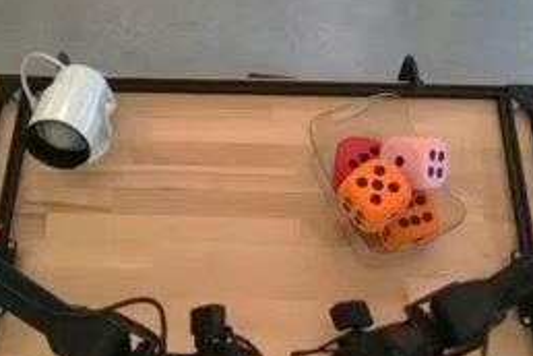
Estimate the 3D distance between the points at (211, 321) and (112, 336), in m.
0.147
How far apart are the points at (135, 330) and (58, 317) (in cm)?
8.3
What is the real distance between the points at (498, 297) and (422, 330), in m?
0.101
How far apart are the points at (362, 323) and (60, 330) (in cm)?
43.2
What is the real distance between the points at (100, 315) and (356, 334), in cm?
39.4
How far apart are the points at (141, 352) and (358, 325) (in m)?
0.343
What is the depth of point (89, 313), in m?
0.709
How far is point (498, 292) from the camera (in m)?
0.752
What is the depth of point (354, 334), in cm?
93.1
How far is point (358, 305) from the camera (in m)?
0.949
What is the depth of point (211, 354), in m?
0.768
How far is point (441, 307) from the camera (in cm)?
79.5
